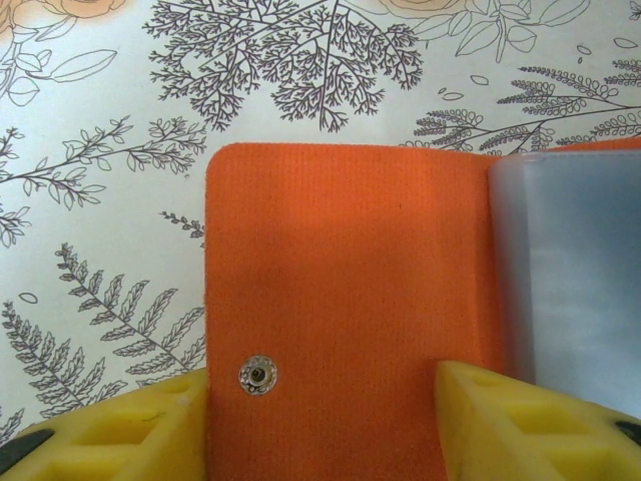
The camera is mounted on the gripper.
<question>Give me the depth of the card holder @ (351, 261). Give it in millimetres. Answer in a sentence.</question>
<answer>The photo places the card holder @ (351, 261) at a depth of 89 millimetres.</answer>
<question>In the actual world, the snap @ (257, 375) is how far from pixel (340, 310) (millimetres)? Answer in a sentence.</question>
<answer>Measured point to point, the snap @ (257, 375) and pixel (340, 310) are 22 millimetres apart.</answer>
<question>How much is the distance from pixel (470, 409) to the card holder @ (351, 261) (millimetres)? Answer in a sentence.</question>
<answer>Measured in 3D, the distance from pixel (470, 409) to the card holder @ (351, 261) is 38 millimetres.</answer>
<question>Report the depth value at the frosted sleeves @ (571, 271). Give it in millimetres. Answer in a sentence.</question>
<answer>Relative to the camera, the frosted sleeves @ (571, 271) sit at a depth of 89 millimetres.</answer>
<question>From the frosted sleeves @ (571, 271), how far is pixel (594, 308) (millimetres)? Answer in a sentence.</question>
<answer>Taking depth into account, the frosted sleeves @ (571, 271) and pixel (594, 308) are 9 millimetres apart.</answer>
<question>Straight-line distance, pixel (138, 94) to pixel (174, 426) (millimetres)? Answer in a sentence.</question>
<answer>The 3D distance between pixel (138, 94) and pixel (174, 426) comes to 95 millimetres.</answer>
<question>How far from the camera would you say the snap @ (257, 375) is (millimetres)? Answer in a sentence.</question>
<answer>The scene depth at the snap @ (257, 375) is 83 millimetres.</answer>
